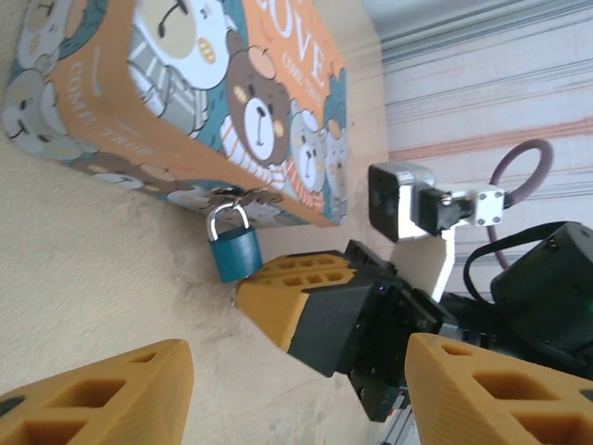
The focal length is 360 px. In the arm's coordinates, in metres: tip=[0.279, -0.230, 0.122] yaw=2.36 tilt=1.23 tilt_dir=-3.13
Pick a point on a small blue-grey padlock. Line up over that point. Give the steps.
Small blue-grey padlock: at (233, 251)
Spot straight below the gripper: (50, 339)
Gap right in the image ≈ 0.058 m
Gap up in the image ≈ 0.042 m
Image right, in the arm's axes = (cos(yaw), sin(yaw)) = (cos(2.36), sin(2.36)) = (-0.710, 0.704)
Image up, in the arm's axes = (-sin(yaw), cos(yaw)) = (-0.704, -0.710)
Move = gap right × image right + gap up × image up = 0.058 × (-0.710, 0.704) + 0.042 × (-0.704, -0.710) = (-0.071, 0.011) m
New position = tip + move = (0.279, -0.230) + (-0.071, 0.011) = (0.208, -0.219) m
Length of the move = √((-0.071)² + 0.011²) = 0.072 m
Lined up before the move (within 0.02 m)? 0.072 ≥ 0.02, so no
